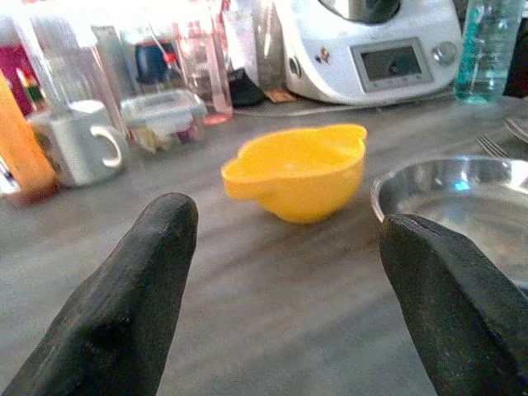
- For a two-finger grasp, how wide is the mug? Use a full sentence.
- The mug is roughly 8.0 centimetres across.
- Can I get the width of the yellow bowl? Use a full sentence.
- To grasp the yellow bowl, the gripper must open about 10.8 centimetres.
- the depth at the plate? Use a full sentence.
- Looking through the camera, the plate is about 27.1 centimetres away.
